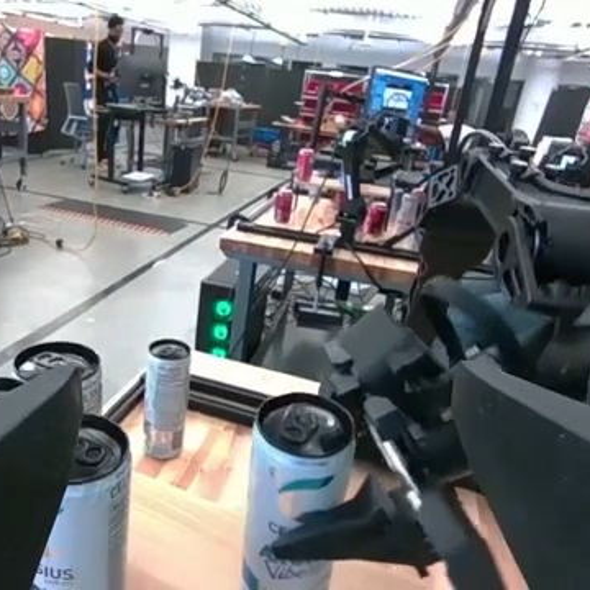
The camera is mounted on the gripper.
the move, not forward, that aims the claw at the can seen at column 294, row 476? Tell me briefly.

1 inch right and 5 inches down, then it's aligned.

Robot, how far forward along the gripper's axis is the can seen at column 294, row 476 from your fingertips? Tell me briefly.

Still 6 inches.

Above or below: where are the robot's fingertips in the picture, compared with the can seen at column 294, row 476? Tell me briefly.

In the picture, the robot's fingertips are above the can seen at column 294, row 476.

